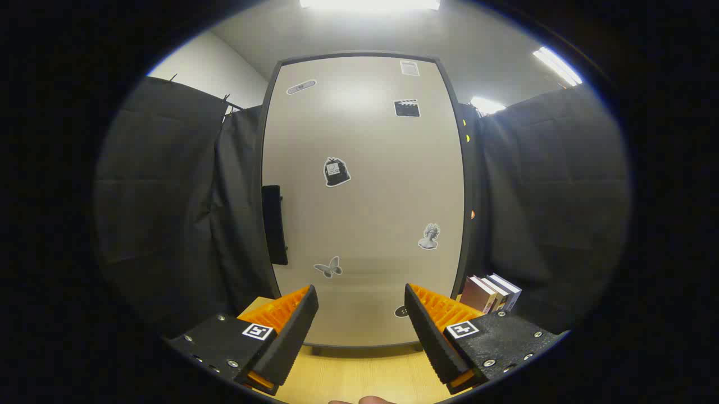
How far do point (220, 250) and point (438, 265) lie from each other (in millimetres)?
1285

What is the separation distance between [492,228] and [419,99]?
0.969m

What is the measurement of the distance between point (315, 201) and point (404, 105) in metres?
0.246

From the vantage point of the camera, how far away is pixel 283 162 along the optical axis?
0.902 ft

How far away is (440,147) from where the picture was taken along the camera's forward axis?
28.1 centimetres

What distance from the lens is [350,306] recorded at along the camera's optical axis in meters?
0.306

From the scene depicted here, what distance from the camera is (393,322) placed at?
1.029 ft

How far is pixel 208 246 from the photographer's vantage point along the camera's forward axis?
852 mm

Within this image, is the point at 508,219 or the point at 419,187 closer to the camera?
the point at 419,187

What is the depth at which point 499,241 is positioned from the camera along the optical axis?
84.1 cm

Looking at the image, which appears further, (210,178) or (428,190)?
(210,178)

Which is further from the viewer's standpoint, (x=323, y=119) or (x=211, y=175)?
(x=211, y=175)

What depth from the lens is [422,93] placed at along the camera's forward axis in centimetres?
26.6

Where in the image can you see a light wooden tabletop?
[359, 376]

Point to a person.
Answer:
(371, 400)

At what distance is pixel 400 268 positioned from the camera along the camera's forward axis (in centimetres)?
30.3

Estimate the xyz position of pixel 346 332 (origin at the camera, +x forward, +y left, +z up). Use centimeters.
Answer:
(31.2, 3.9, -30.6)

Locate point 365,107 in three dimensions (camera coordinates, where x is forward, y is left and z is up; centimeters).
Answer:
(26.9, -0.2, 19.9)

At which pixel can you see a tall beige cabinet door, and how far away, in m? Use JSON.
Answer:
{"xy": [365, 196], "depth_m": 0.288}

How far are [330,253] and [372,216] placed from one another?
0.100 meters
